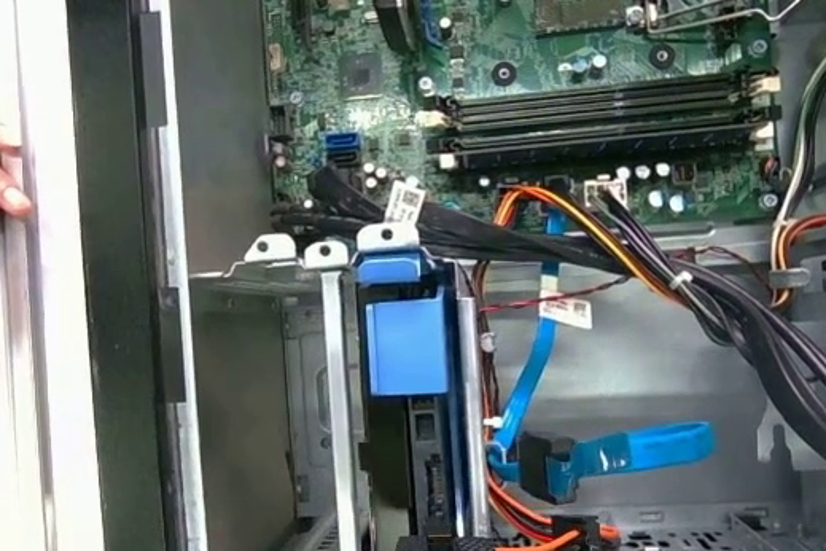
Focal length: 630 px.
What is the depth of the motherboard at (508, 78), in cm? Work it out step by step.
Actual size ≈ 24.1 cm
Edges: (268, 78), (777, 78)
Size in the image = 777 − 268 = 509 px
Distance = focal length × actual size ÷ size in the image = 630 × 24.1 ÷ 509 = 29.8 cm
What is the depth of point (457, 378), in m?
0.187
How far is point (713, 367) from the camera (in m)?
0.317
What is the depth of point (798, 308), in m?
0.279
